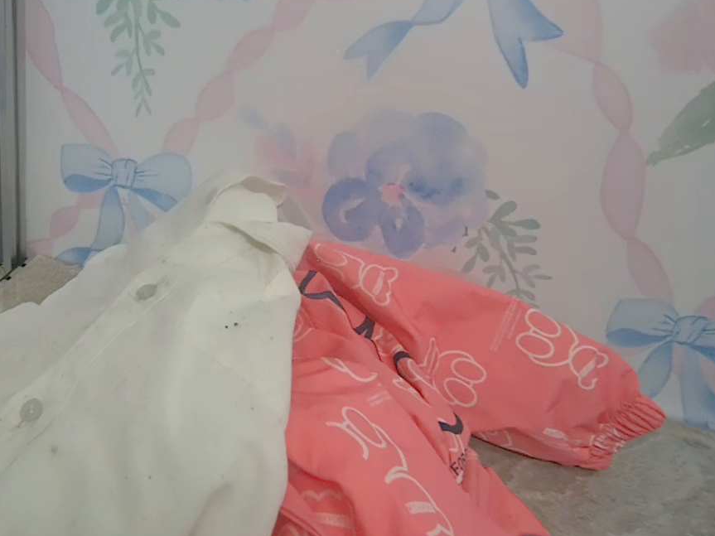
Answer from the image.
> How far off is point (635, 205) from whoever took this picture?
0.564 m
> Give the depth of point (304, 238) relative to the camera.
0.362 m
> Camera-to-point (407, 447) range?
0.278 m
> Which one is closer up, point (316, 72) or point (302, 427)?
point (302, 427)
